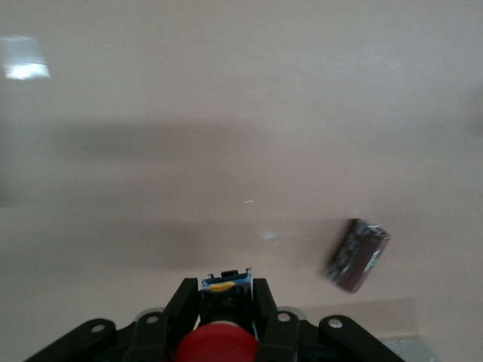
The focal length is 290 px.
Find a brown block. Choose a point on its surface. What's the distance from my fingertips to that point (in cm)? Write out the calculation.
Where the fingertips would meet: pixel (225, 294), depth ≈ 16.4 cm
Brown block: pixel (358, 254), depth ≈ 25.4 cm
Forward = object depth - fingertip depth = 25.4 - 16.4 = 9.0 cm
Right of the fingertips ≈ 11.0 cm
Down from the fingertips ≈ -0.1 cm
Straight-line distance = sqrt(forward^2 + right^2 + down^2) = sqrt(9.0^2 + 11.0^2 + (-0.1)^2) = 14.2 cm
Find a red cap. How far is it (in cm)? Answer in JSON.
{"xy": [217, 345], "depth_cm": 11.0}
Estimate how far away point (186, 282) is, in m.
0.154
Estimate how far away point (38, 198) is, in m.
0.251
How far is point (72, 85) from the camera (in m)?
0.228
